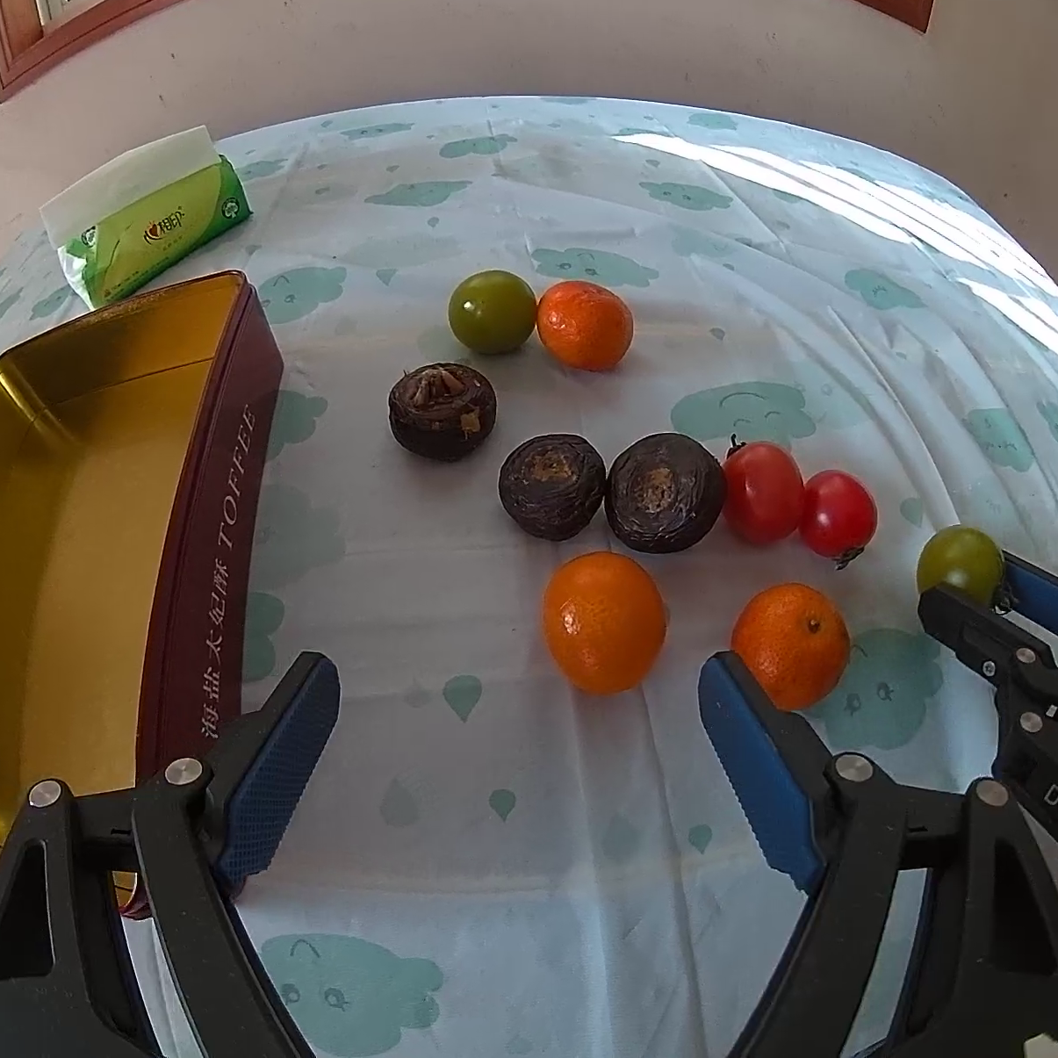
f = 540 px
Question: Suppose a cable pulls the green tissue pack seen at x=136, y=215 and the orange seen at x=600, y=612 toward the lens at the same speed. Does the orange seen at x=600, y=612 arrive first?
Answer: yes

Question: Working rightmost-first in the camera view, which should be grasped before the other, the green tissue pack seen at x=136, y=215 or the orange seen at x=600, y=612?
Answer: the orange

Question: A hand sweeping in sideways from the right side of the frame would come level with which one first, the green tissue pack seen at x=136, y=215 or the orange seen at x=600, y=612?
Answer: the orange

